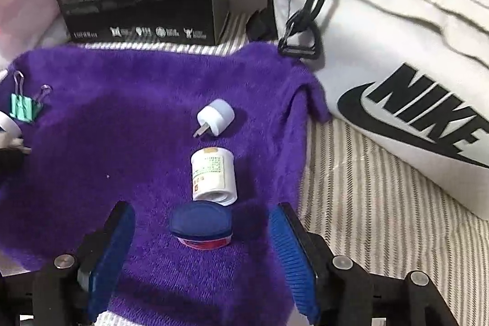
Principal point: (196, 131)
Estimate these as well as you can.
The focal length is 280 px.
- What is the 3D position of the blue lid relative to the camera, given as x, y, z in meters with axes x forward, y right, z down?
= (0.148, -0.004, 0.047)
